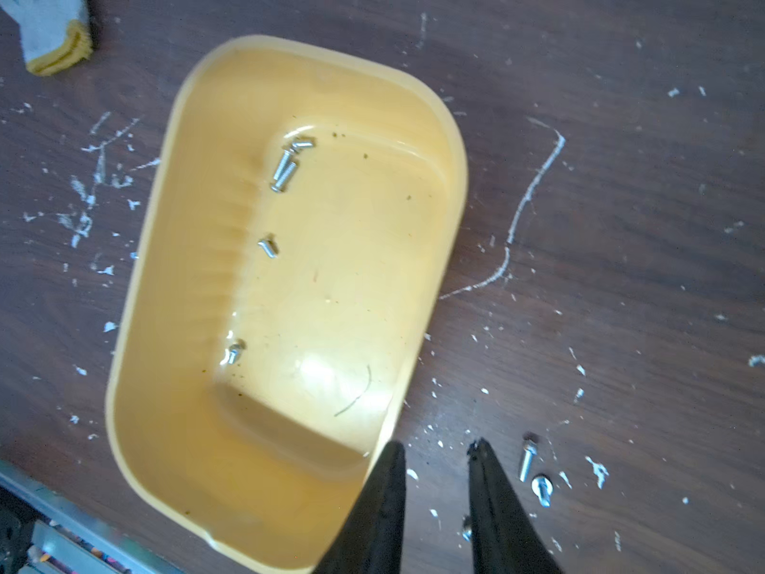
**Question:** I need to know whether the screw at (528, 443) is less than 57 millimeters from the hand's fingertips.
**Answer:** no

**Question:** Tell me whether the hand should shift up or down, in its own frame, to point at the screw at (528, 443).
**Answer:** down

